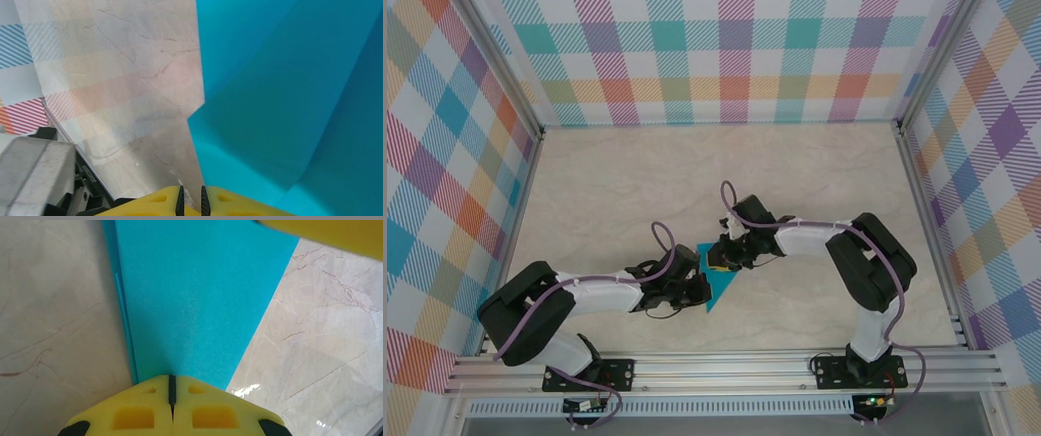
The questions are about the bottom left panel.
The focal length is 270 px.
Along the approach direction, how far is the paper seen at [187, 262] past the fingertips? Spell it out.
Fourteen millimetres
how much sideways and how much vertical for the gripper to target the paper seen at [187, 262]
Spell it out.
Right by five millimetres, up by forty-two millimetres
